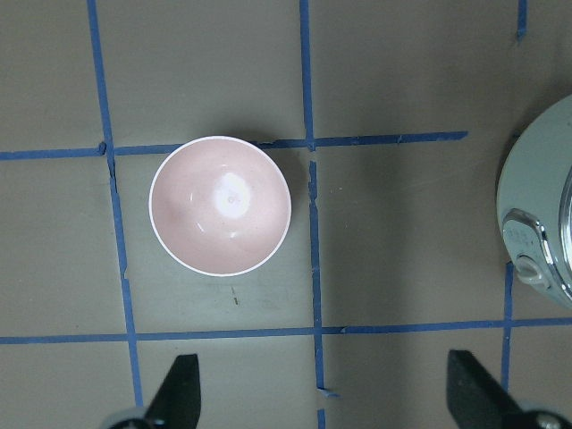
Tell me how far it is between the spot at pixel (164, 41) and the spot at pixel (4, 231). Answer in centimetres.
~31.1 cm
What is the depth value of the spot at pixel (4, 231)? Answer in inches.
~20.4 in
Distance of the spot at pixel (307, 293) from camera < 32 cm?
no
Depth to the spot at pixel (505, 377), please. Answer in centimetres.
~54.2 cm
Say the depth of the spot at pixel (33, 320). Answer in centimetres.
~53.9 cm
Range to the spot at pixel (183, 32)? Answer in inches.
~18.6 in
